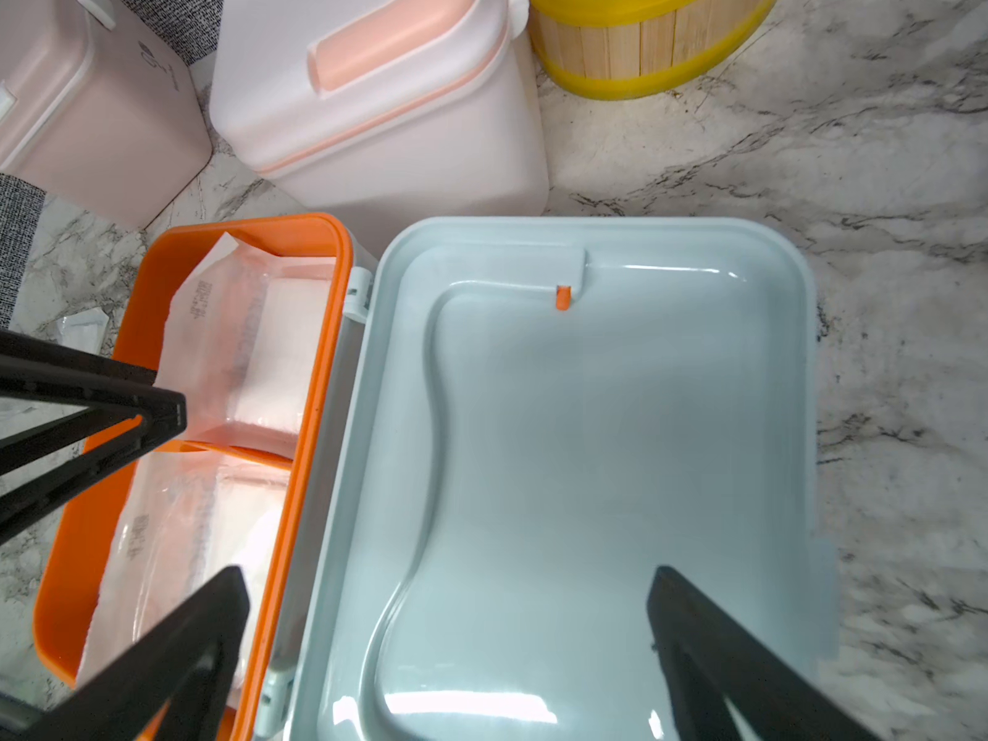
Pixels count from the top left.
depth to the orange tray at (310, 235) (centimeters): 20.5
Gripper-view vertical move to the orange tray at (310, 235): up
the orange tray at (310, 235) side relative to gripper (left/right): left
